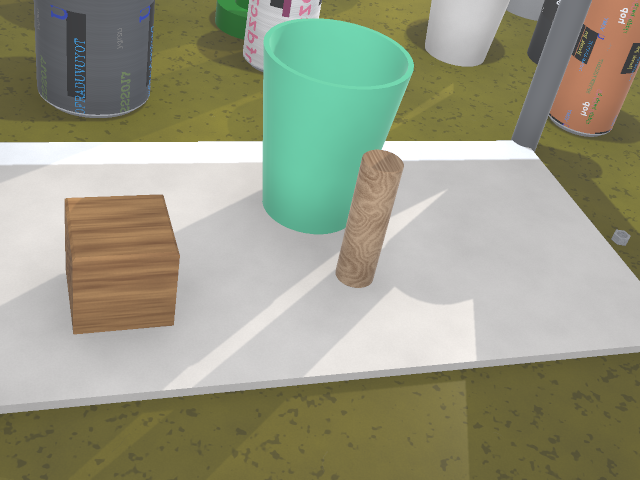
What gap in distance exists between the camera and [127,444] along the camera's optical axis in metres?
0.360

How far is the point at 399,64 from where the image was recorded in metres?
0.466

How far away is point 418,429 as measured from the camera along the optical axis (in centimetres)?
39.4

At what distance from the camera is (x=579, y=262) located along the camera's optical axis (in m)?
0.511

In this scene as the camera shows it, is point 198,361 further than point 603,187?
No

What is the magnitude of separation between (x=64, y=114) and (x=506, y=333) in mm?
313

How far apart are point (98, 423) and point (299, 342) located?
0.104 metres

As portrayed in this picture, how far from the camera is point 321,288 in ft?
1.485

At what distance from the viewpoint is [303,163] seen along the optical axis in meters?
0.454

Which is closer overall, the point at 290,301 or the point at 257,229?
the point at 290,301

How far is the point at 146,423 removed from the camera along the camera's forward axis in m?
0.371

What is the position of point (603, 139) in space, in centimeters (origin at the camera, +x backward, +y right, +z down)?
(-65.3, 21.7, -7.7)

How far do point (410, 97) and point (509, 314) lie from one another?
24.6 cm

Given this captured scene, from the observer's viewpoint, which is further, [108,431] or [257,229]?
[257,229]

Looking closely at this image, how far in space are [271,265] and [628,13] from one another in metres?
0.320

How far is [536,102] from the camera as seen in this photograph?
59.1cm

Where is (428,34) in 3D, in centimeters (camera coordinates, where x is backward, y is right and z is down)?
(-71.9, 9.2, -17.3)
